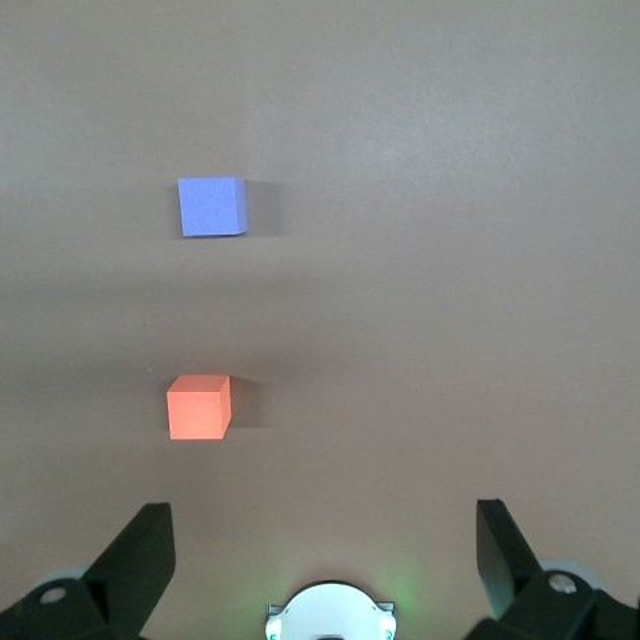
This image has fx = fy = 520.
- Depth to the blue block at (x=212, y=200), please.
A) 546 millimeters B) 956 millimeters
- A
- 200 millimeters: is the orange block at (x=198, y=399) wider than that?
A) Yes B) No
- B
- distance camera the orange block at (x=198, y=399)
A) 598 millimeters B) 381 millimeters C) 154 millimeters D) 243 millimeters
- A
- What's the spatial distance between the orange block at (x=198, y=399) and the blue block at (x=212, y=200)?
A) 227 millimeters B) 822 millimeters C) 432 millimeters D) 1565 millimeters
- A
